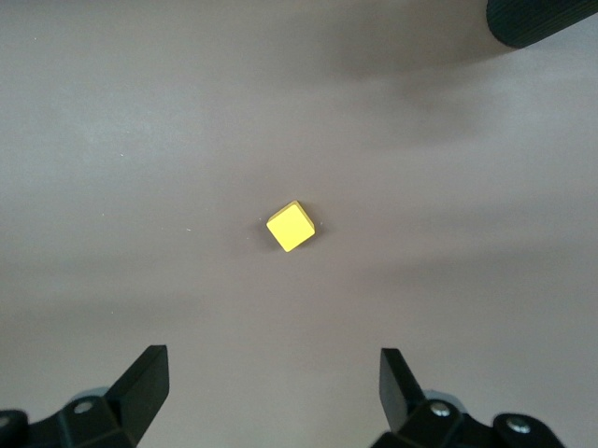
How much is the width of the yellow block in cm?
5.3 cm
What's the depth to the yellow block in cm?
48.8 cm
